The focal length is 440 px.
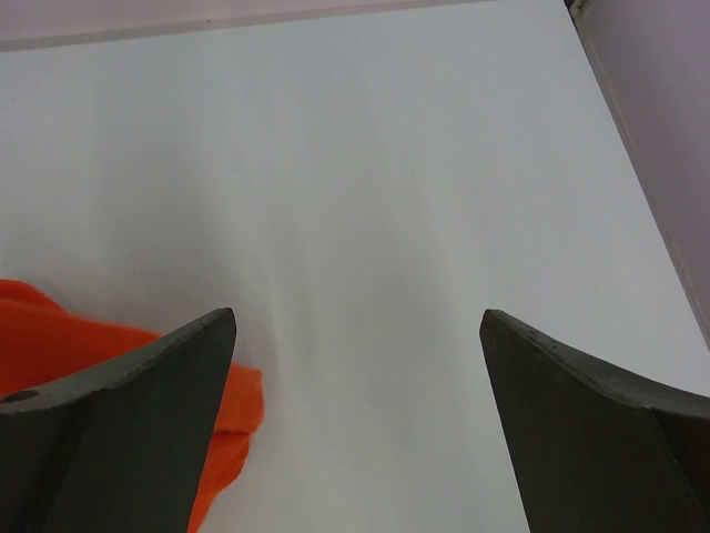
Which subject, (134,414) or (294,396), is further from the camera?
(294,396)

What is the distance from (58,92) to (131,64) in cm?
7.8

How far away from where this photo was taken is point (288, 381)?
38.3 centimetres

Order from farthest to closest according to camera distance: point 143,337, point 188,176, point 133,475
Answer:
point 188,176 > point 143,337 > point 133,475

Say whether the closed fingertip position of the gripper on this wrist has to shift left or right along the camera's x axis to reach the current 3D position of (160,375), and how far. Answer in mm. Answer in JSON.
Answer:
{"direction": "left", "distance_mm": 44}

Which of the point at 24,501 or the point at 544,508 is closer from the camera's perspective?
the point at 24,501

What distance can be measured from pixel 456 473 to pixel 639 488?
1.117ft

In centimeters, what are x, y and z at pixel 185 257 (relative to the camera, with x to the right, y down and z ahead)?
(-16.3, -1.2, 40.5)

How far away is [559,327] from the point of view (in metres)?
0.414

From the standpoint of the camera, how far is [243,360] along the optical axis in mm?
384

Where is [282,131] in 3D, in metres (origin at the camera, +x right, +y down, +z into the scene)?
(-0.081, -0.143, 0.449)

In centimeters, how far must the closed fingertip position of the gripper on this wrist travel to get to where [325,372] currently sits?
25.0

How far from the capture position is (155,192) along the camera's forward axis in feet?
1.381

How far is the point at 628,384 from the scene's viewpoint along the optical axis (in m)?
0.082

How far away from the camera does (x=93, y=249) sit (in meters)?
0.401

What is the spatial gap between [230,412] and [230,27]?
419mm

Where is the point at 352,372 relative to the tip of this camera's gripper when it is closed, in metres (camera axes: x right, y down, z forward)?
(-0.006, 0.075, 0.239)

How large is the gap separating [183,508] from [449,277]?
34.1 centimetres

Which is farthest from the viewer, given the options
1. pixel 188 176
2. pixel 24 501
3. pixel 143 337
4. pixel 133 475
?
pixel 188 176

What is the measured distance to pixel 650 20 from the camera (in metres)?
0.489

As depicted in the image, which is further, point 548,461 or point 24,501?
point 548,461

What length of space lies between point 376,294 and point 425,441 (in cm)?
13.7

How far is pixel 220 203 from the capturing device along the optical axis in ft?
1.384

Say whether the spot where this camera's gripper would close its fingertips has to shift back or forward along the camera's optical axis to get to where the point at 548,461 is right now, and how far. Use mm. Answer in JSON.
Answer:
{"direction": "back", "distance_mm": 51}

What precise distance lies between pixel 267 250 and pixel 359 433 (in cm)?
18.6

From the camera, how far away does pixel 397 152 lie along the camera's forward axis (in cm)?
45.2

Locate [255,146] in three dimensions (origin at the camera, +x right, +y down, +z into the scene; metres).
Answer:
(-0.107, -0.126, 0.442)
